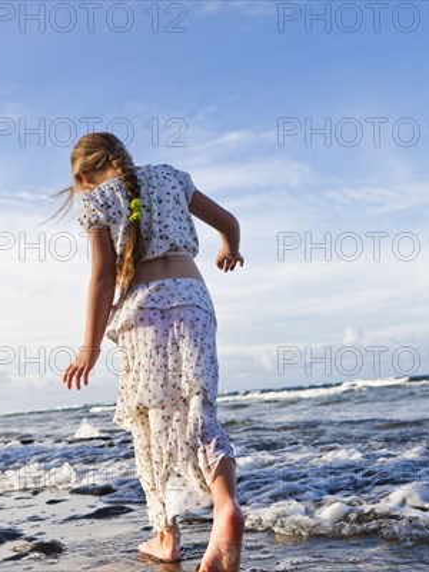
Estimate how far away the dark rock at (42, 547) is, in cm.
415.0
